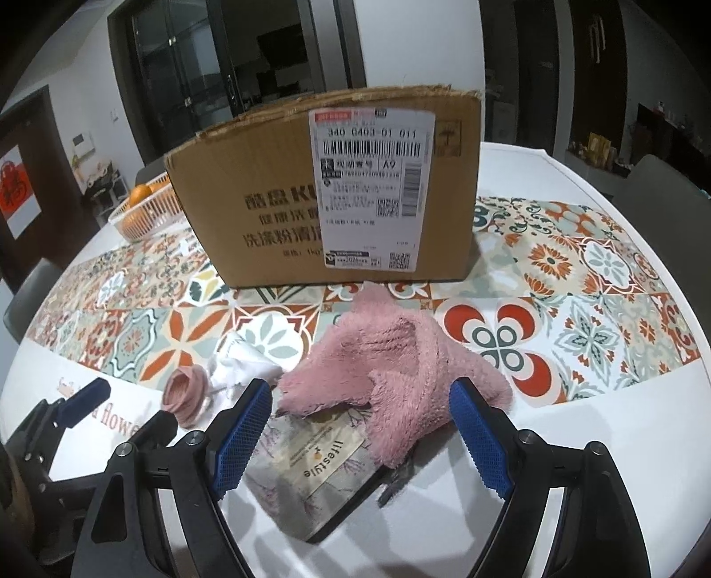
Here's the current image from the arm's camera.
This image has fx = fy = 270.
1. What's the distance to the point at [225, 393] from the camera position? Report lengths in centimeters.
17.5 cm or so.
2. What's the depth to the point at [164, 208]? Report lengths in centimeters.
Its depth is about 40.4 cm.
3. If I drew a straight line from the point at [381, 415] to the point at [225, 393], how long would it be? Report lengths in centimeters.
About 11.9 cm apart.
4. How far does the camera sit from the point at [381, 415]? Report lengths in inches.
The depth is 5.0 in.
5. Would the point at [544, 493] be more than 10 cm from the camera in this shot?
Nope.
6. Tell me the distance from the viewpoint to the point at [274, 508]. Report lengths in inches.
Looks like 4.3 in.
